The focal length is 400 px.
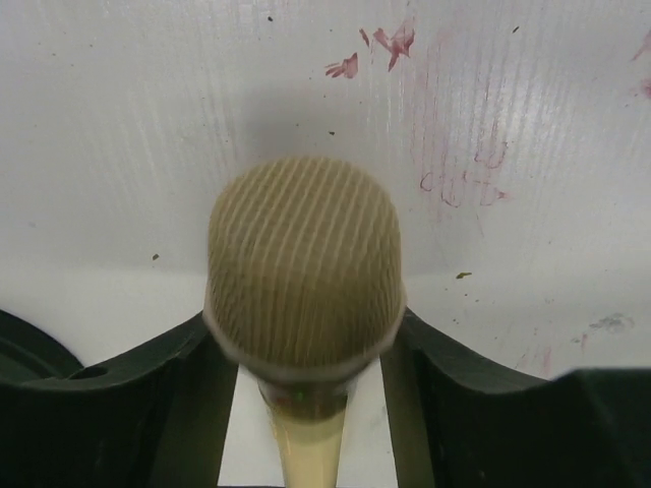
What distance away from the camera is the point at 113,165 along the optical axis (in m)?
0.136

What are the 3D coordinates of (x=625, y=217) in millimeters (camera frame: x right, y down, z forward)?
(105, -11, 139)

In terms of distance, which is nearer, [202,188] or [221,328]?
[221,328]

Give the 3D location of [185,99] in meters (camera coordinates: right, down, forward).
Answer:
(-0.044, -0.046, 0.121)

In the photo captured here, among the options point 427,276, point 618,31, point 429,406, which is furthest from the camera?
point 427,276

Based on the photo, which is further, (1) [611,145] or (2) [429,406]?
(1) [611,145]

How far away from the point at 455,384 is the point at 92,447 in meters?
0.055

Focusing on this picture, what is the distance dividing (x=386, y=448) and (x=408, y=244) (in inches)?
6.25

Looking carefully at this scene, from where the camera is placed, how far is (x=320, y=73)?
115 mm

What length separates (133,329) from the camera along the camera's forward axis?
0.188 meters

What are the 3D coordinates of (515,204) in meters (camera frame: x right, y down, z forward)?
(0.065, -0.015, 0.138)

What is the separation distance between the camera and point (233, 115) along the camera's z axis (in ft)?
0.405

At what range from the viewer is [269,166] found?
0.414ft

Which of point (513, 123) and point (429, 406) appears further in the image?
point (513, 123)

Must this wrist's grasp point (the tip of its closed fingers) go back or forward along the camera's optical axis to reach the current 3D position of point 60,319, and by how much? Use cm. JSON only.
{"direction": "forward", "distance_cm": 3.7}

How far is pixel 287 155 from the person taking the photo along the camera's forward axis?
0.131m

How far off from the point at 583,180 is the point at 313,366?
107 millimetres

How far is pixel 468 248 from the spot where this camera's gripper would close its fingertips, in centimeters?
6.2

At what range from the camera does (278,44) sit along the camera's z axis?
0.364 feet

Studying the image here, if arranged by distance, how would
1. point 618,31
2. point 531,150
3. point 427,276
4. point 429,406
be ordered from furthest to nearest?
point 427,276 > point 531,150 > point 618,31 > point 429,406

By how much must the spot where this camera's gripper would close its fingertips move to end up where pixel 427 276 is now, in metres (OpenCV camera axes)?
(0.046, -0.008, 0.010)

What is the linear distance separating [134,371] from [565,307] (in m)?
0.165

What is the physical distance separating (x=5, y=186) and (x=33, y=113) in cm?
3.5

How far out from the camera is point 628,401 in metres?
0.032

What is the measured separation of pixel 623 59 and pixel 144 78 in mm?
137

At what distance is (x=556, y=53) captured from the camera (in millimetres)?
109

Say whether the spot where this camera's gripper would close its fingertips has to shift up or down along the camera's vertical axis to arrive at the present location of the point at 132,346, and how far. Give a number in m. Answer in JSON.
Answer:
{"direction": "down", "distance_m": 0.029}
